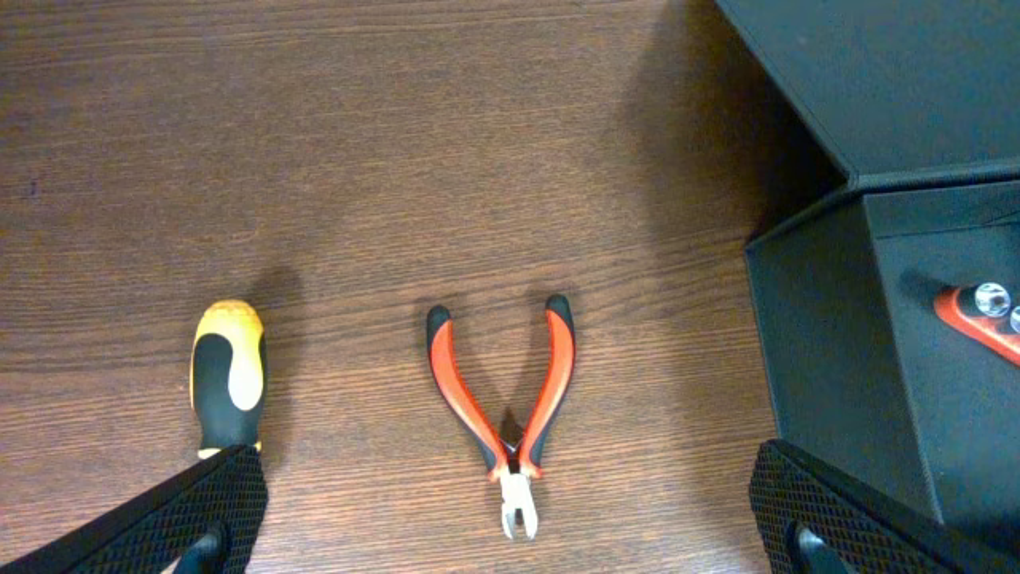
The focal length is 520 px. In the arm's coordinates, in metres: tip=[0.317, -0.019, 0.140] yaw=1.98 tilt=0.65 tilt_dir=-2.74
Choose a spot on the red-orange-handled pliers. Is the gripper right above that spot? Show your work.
Red-orange-handled pliers: pixel (512, 461)
Where the gripper would land: (506, 422)
Offset right in the picture ≈ 0.003 m
Offset up in the picture ≈ -0.016 m
Picture right, in the arm's axes = (cos(yaw), sin(yaw)) = (cos(1.98), sin(1.98)) = (-0.398, 0.917)
Picture up, in the arm's axes = (-sin(yaw), cos(yaw)) = (-0.917, -0.398)
Move = offset right · picture right + offset up · picture up = 0.003 · (-0.398, 0.917) + (-0.016) · (-0.917, -0.398) = (0.013, 0.009) m
Goal = tip + move = (0.317, -0.019) + (0.013, 0.009) = (0.330, -0.010) m
Length of the move = √(0.013² + 0.009²) = 0.016 m
Lined up (within 0.02 m)? 0.016 < 0.02, so yes
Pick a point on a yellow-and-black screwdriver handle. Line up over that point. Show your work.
Yellow-and-black screwdriver handle: pixel (228, 351)
Where the gripper would land: (506, 422)
Offset right in the picture ≈ -0.116 m
Offset up in the picture ≈ 0.030 m
Picture right, in the arm's axes = (cos(yaw), sin(yaw)) = (cos(1.98), sin(1.98)) = (-0.398, 0.917)
Picture up, in the arm's axes = (-sin(yaw), cos(yaw)) = (-0.917, -0.398)
Move = offset right · picture right + offset up · picture up = -0.116 · (-0.398, 0.917) + 0.030 · (-0.917, -0.398) = (0.019, -0.118) m
Goal = tip + move = (0.317, -0.019) + (0.019, -0.118) = (0.336, -0.137) m
Length of the move = √(0.019² + (-0.118)²) = 0.120 m
Already lined up (within 0.02 m)? 0.120 ≥ 0.02, so no
